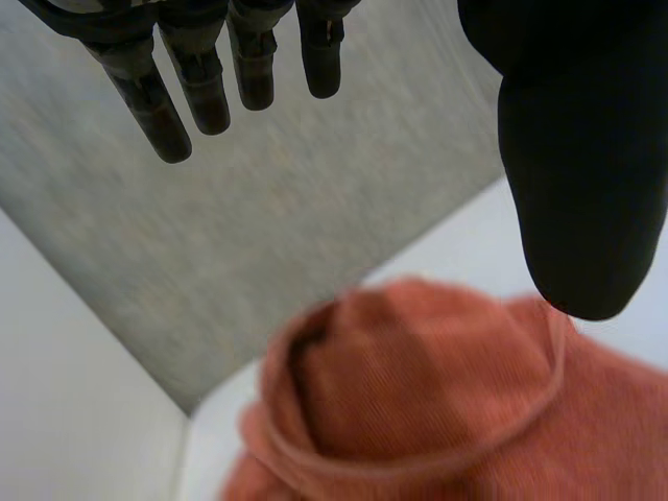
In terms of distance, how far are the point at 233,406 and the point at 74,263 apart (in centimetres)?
25.0

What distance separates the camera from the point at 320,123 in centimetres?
52.2

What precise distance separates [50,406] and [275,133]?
36.3 centimetres

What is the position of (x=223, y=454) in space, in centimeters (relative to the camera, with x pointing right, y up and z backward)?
(-10.3, -18.7, -37.9)

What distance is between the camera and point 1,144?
0.442 m

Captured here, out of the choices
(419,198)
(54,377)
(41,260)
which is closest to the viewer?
(54,377)

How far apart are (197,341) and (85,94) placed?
1.042 ft

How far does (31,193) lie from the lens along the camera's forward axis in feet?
1.497

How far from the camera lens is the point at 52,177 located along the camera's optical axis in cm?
45.9

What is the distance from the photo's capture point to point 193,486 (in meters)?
0.364

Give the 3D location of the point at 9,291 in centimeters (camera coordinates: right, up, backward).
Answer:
(-29.4, -3.4, -36.7)

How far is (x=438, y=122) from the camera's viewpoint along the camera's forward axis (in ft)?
1.838

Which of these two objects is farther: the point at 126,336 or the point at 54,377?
the point at 126,336

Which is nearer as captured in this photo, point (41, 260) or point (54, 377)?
point (54, 377)

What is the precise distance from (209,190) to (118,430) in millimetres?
276

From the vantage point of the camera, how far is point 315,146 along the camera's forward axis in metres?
0.524

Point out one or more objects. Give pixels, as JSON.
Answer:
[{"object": "orange knit cloth", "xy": [418, 408]}]

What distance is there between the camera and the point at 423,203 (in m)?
0.572
